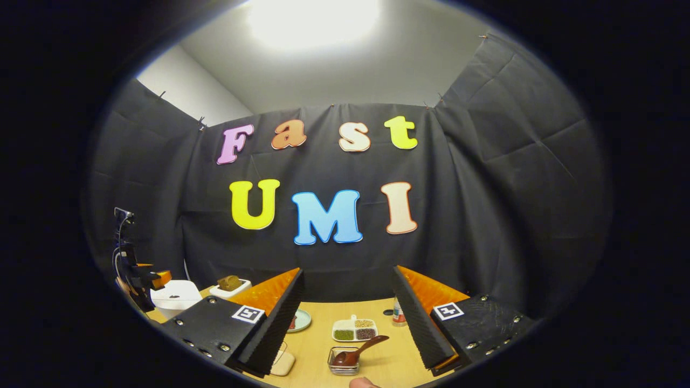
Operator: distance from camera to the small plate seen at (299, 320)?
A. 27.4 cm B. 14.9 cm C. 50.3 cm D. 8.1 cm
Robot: C.
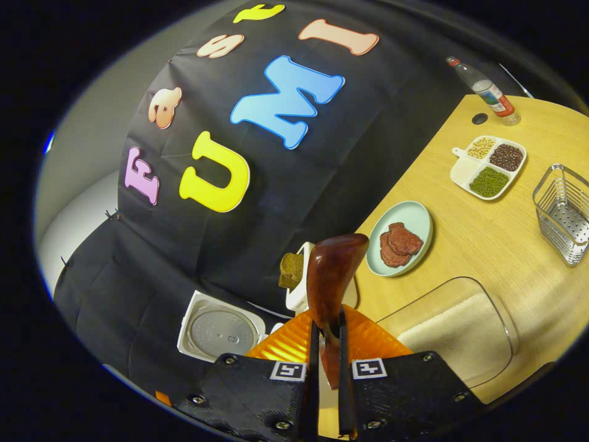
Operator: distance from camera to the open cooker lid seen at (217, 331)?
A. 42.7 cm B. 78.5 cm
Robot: A.
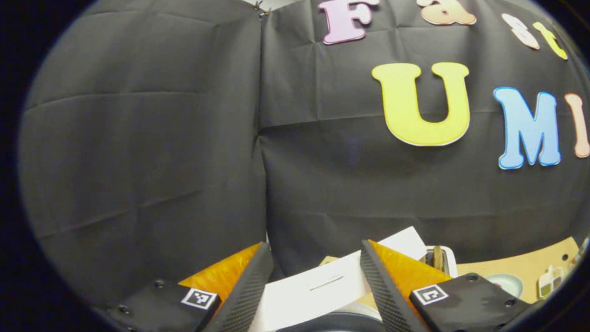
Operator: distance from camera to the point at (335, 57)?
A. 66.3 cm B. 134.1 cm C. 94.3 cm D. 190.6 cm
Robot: A.
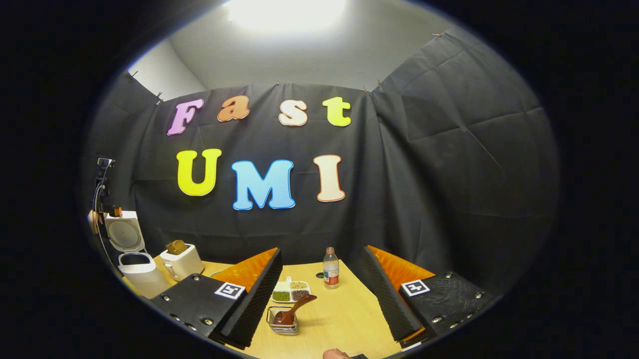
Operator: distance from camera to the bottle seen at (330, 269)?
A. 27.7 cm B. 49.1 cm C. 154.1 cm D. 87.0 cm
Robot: B.
